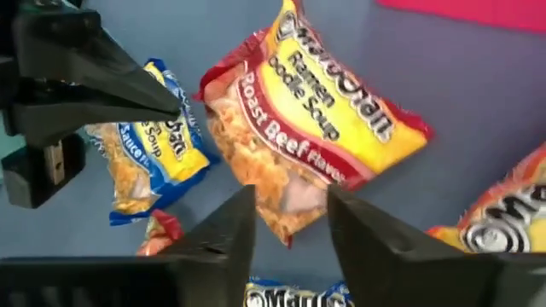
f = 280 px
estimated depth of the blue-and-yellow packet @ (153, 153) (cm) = 23
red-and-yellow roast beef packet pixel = (316, 146)
